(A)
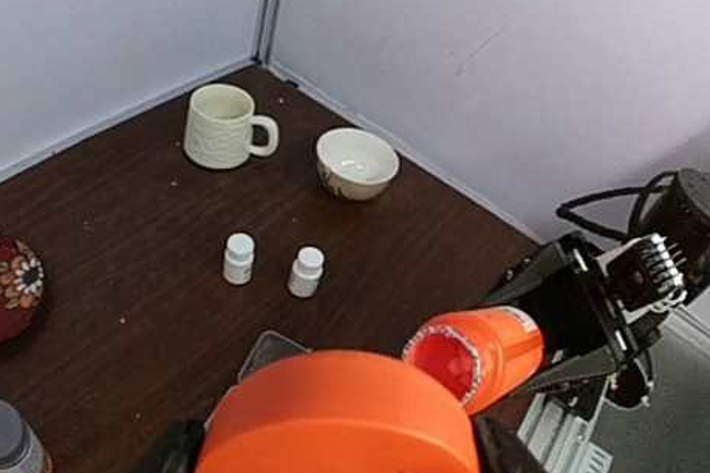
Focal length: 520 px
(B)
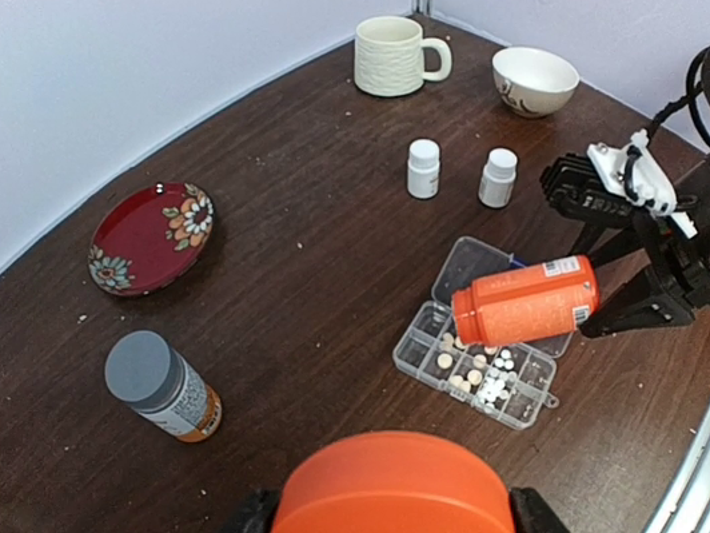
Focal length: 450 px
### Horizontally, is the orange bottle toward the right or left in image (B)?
right

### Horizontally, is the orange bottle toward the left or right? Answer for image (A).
right

